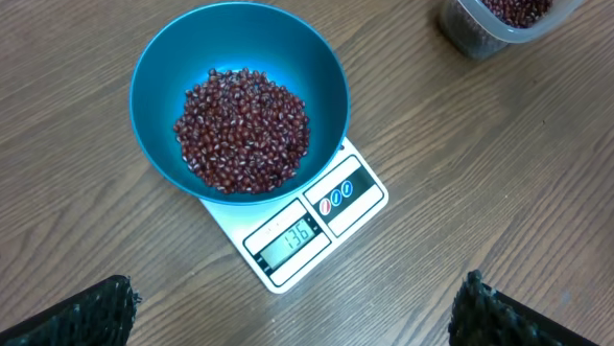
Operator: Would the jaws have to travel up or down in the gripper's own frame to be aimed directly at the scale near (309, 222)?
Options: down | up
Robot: down
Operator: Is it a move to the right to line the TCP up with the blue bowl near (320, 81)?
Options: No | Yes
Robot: Yes
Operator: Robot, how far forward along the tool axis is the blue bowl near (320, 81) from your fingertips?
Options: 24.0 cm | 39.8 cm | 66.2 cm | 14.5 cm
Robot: 24.0 cm
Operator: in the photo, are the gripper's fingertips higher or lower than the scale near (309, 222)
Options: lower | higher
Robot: lower
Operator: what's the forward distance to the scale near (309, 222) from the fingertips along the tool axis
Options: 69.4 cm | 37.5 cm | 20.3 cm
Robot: 20.3 cm
